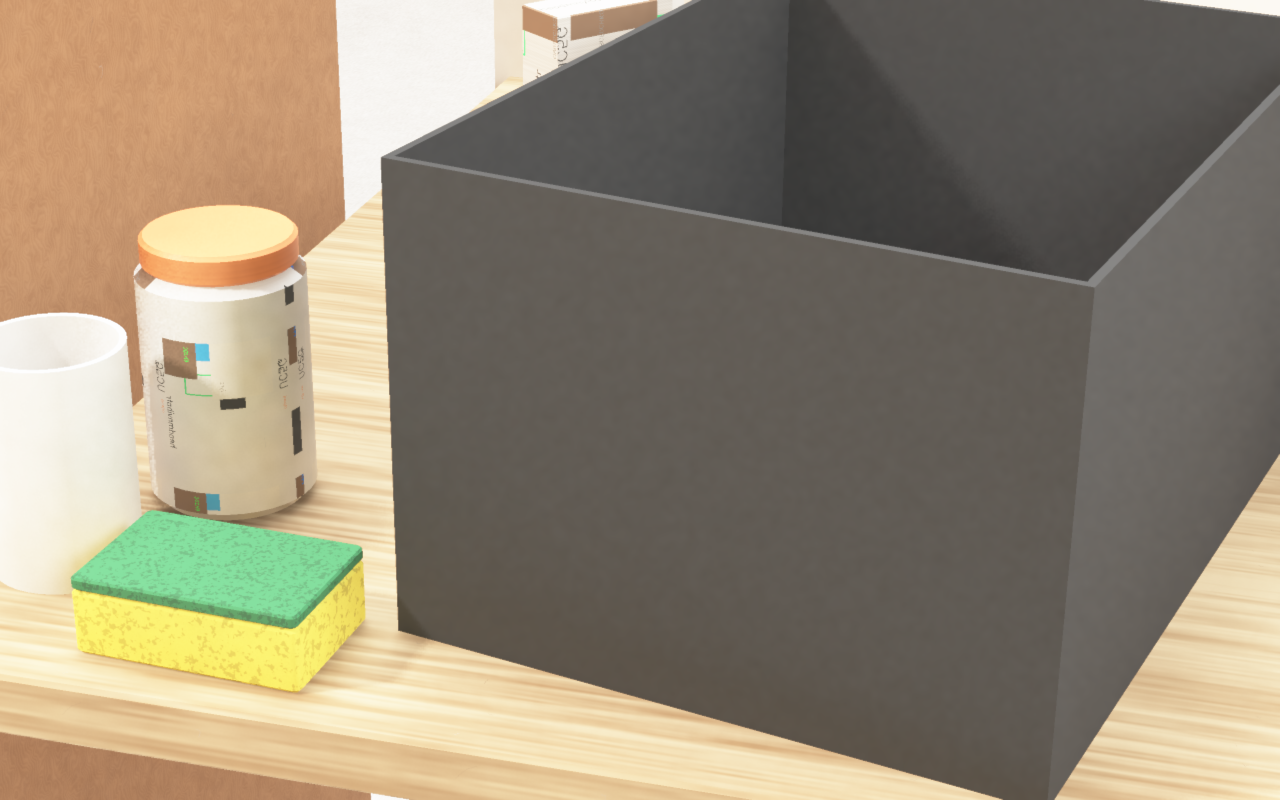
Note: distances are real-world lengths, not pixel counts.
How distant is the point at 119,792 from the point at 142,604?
68.9 cm

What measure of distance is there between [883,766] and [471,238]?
10.62 inches

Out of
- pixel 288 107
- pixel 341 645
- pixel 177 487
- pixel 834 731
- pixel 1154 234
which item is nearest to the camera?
pixel 1154 234

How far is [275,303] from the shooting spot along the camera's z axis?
1121 mm

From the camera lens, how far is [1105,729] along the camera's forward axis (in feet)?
3.258

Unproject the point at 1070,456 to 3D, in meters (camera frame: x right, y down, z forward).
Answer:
(0.157, 0.021, 0.876)

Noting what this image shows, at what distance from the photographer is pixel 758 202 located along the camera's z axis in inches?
51.95

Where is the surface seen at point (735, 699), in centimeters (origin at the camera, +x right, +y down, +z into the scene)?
(3.9, 12.3, 98.9)

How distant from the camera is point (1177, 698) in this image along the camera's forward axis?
101.6cm

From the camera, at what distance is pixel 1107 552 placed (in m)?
0.943

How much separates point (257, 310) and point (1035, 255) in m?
0.429

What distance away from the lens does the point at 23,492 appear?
1.071m

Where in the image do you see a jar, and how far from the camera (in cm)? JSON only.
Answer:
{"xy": [226, 361], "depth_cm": 112.0}

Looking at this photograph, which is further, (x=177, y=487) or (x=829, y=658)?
(x=177, y=487)

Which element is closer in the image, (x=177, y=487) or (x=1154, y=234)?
(x=1154, y=234)

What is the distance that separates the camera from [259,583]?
1.024m

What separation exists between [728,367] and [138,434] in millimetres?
434

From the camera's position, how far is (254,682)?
3.335ft
